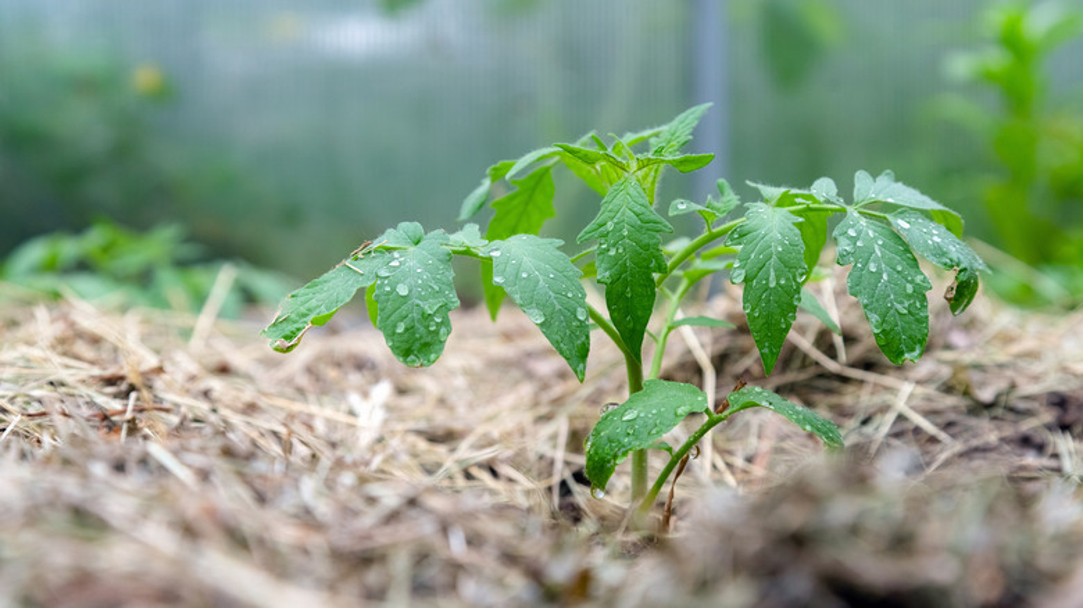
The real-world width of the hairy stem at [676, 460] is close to 0.003 m.
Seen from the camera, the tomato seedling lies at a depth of 0.313 m.
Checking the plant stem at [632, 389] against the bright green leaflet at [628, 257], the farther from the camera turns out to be the plant stem.
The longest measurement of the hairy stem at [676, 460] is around 0.041 m.
